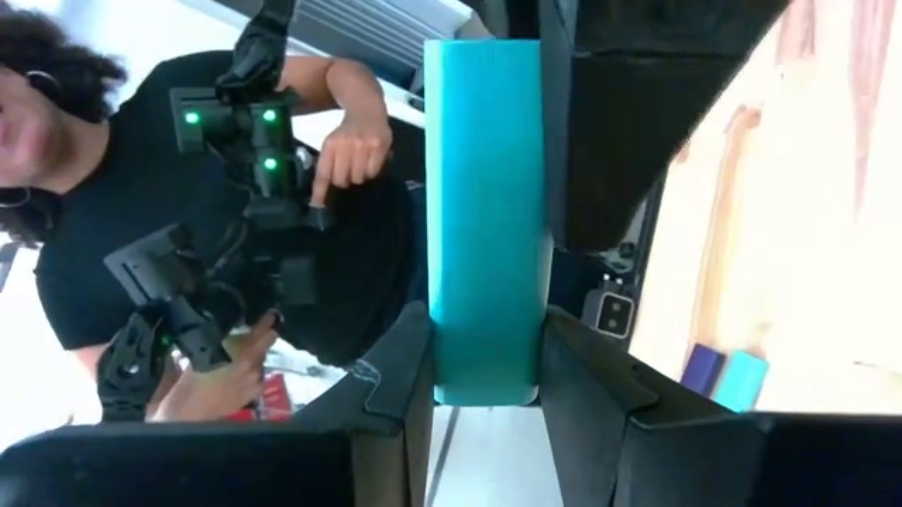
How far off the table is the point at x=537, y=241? 14.1in
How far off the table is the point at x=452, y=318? 14.3in
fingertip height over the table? 13.7in
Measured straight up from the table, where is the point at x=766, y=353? 0.0in
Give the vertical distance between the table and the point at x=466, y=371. 14.0in
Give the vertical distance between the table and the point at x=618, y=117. 14.3in
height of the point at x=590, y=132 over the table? 14.4in
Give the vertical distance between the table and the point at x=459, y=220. 14.6in
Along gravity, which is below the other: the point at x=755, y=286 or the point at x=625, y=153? the point at x=755, y=286
